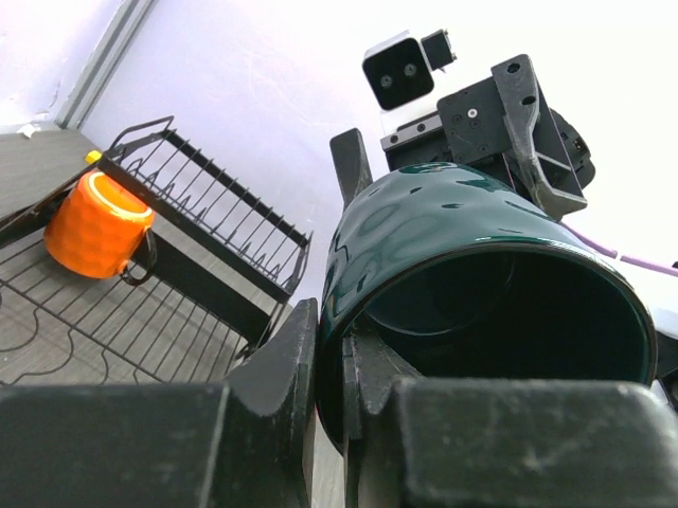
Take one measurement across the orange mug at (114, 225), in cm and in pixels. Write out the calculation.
Actual size ~ 9.8 cm
Edges: (82, 274), (134, 196)
Apparent size = sqrt((134 - 82)**2 + (274 - 196)**2) = 94 px
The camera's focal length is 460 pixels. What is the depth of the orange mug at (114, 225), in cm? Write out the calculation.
Depth = focal length * actual size / apparent size = 460 * 9.8 / 94 = 48.0 cm
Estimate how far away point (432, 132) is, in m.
0.307
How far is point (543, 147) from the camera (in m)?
0.259
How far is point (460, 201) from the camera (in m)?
0.129
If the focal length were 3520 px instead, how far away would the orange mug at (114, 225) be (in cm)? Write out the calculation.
Depth = focal length * actual size / apparent size = 3520 * 9.8 / 94 = 367.0 cm
